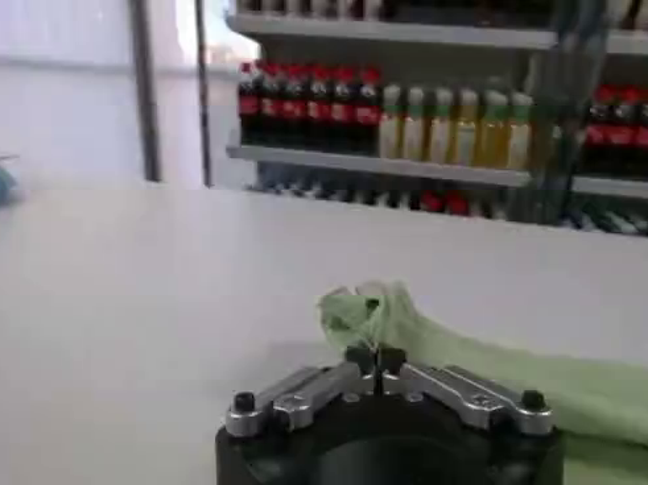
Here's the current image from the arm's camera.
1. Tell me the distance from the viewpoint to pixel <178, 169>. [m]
2.122 meters
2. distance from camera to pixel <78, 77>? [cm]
209.1 centimeters
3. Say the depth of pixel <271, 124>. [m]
1.327 meters
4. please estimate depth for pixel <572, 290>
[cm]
38.6 centimeters
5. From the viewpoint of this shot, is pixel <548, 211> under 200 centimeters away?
yes
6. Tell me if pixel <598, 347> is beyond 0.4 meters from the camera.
no
